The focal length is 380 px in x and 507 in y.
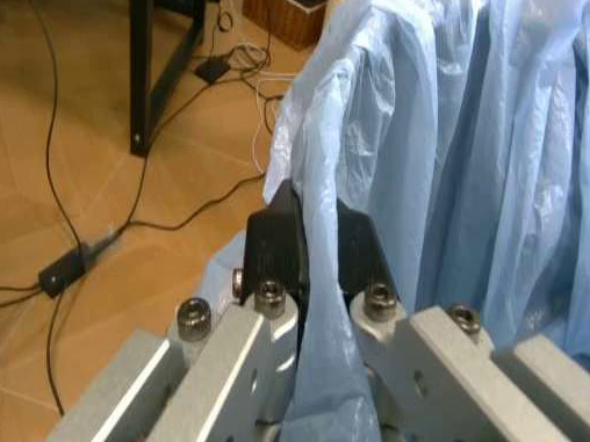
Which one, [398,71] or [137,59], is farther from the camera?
[137,59]

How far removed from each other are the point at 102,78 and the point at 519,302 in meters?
1.555

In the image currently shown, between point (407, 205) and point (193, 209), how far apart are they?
1.072 metres

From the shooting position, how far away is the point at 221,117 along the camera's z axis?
4.795 ft

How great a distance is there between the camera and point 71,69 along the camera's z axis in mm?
1381

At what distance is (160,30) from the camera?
1711mm

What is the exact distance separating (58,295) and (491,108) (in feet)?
3.275

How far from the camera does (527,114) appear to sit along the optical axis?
0.150m

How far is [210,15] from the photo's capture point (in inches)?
75.40

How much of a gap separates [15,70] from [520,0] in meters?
1.627

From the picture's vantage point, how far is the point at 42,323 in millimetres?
840

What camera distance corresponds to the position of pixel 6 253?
905 mm

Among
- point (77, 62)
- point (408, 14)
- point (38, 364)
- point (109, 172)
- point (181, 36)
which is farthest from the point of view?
point (181, 36)

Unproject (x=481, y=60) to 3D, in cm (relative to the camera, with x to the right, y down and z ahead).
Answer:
(7.4, -4.8, 15.1)

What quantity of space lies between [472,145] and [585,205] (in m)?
0.047

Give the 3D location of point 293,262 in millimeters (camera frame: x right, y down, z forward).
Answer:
(0, 8, 100)

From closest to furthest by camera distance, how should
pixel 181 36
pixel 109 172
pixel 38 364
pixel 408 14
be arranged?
pixel 408 14 → pixel 38 364 → pixel 109 172 → pixel 181 36

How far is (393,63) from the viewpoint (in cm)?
13.2

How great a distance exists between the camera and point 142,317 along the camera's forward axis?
3.008 feet

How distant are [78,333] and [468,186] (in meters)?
0.924

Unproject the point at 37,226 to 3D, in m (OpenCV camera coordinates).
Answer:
(-0.696, 0.012, 0.973)

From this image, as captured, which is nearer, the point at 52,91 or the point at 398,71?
the point at 398,71

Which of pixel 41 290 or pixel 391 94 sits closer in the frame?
pixel 391 94
